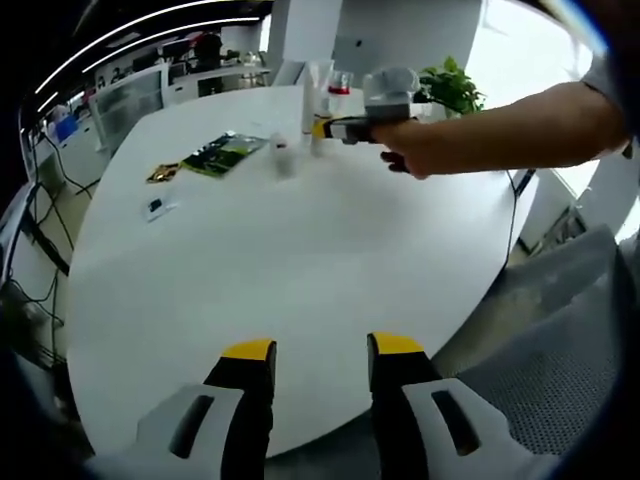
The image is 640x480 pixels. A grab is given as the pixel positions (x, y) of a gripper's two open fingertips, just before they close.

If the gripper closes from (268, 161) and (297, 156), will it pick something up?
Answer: Yes

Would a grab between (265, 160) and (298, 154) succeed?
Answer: Yes

